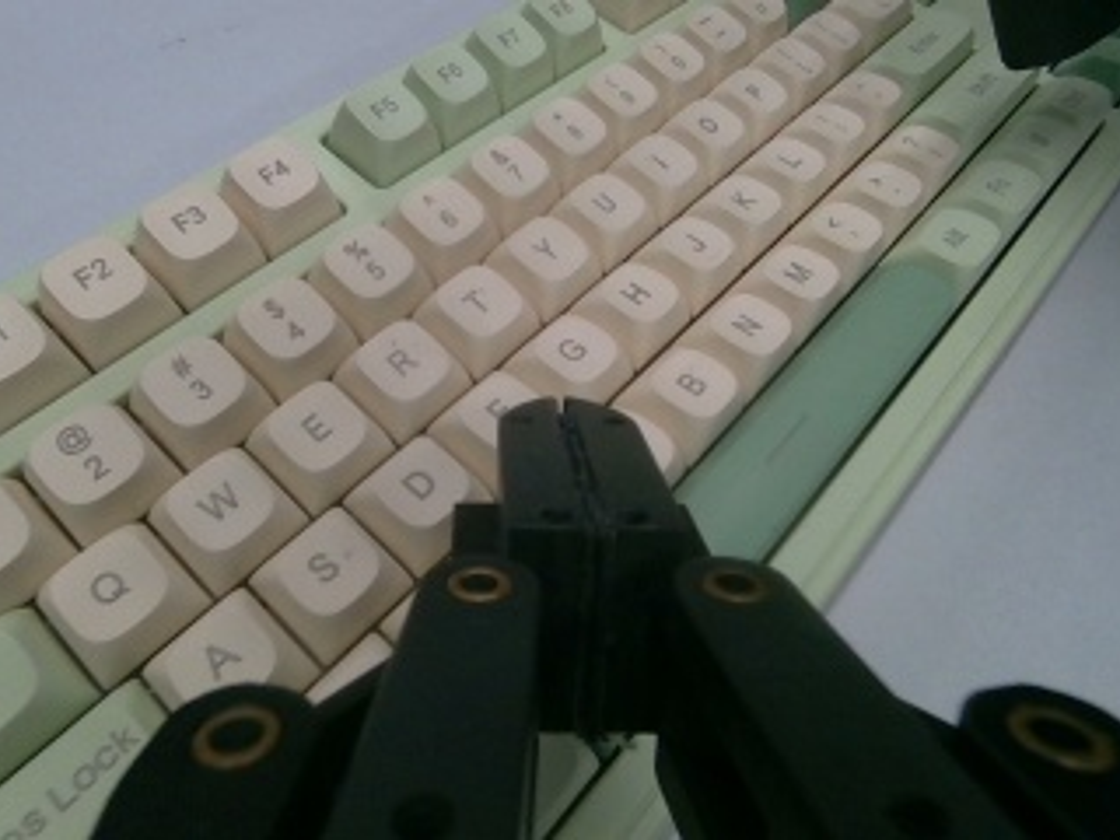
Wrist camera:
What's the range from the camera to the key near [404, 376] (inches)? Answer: Close to 5.1 in.
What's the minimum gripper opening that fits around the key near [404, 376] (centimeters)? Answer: The key near [404, 376]: about 1.7 cm.
